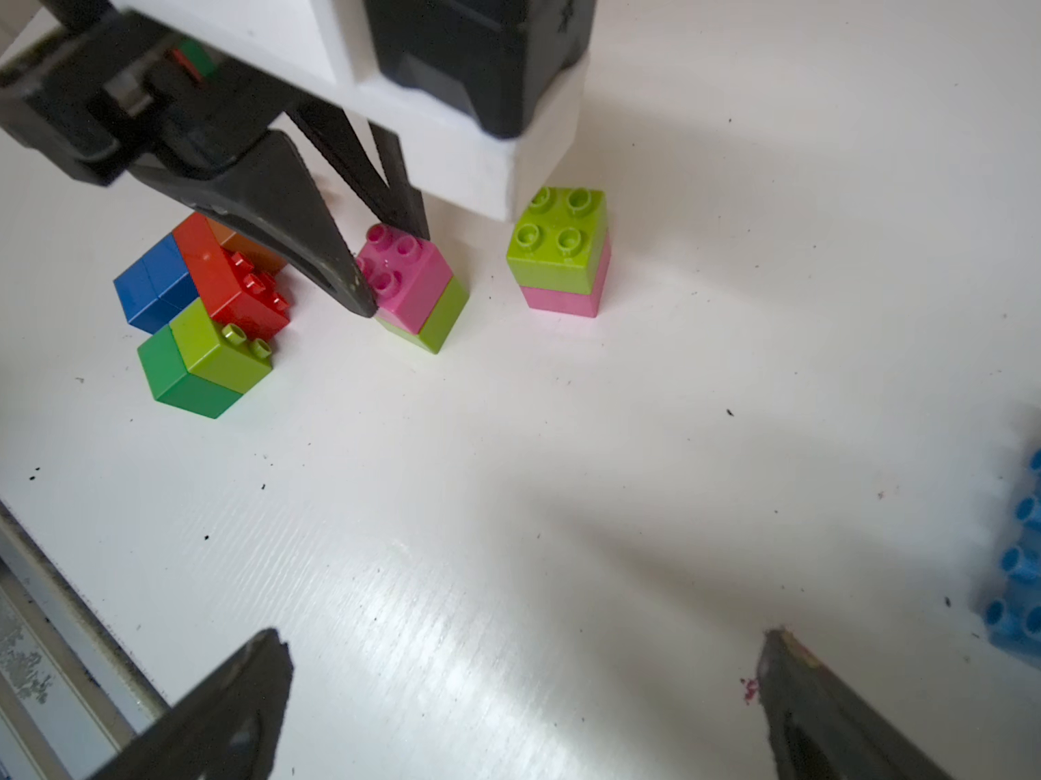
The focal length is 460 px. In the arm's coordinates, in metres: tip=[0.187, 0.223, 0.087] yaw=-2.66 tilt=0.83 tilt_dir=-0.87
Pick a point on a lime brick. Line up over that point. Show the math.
Lime brick: pixel (559, 237)
Going straight down, the gripper lands at: (570, 628)
Gap right in the image ~ 0.005 m (measured in the arm's xy plane; from this camera angle, the point appears left of the landing spot)
Gap up in the image ~ 0.127 m
Image right, in the arm's axes = (cos(yaw), sin(yaw)) = (cos(-2.66), sin(-2.66)) = (-0.886, -0.463)
Image up, in the arm's axes = (-sin(yaw), cos(yaw)) = (0.463, -0.886)
Move = gap right * image right + gap up * image up = 0.005 * (-0.886, -0.463) + 0.127 * (0.463, -0.886) = (0.054, -0.115) m
Goal = tip + move = (0.187, 0.223) + (0.054, -0.115) = (0.241, 0.108) m
Length of the move = sqrt(0.054**2 + (-0.115)**2) = 0.127 m
Lined up before moving (within 0.02 m)? 0.127 >= 0.02, so no
